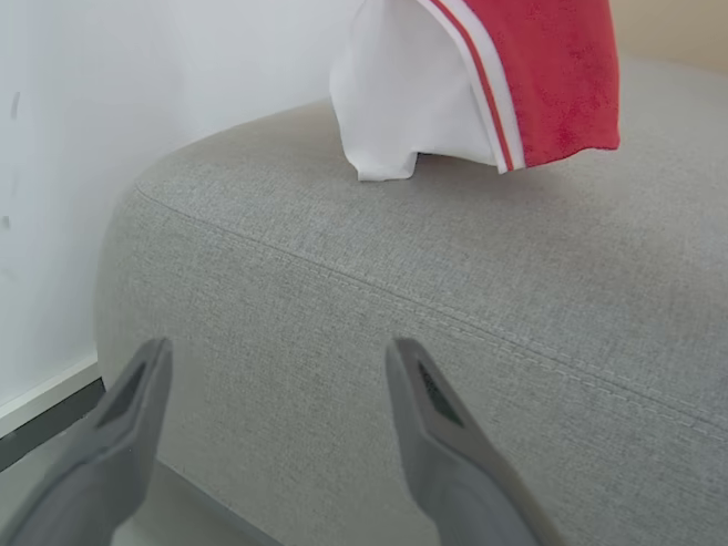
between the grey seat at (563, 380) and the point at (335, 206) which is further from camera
the point at (335, 206)
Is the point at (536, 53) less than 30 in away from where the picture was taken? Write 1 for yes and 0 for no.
1
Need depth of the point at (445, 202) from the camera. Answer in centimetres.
about 33.8 cm
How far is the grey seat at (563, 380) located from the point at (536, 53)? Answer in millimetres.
about 165 mm
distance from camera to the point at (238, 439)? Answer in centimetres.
about 33.7 cm
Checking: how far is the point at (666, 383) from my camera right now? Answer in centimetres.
about 25.9 cm
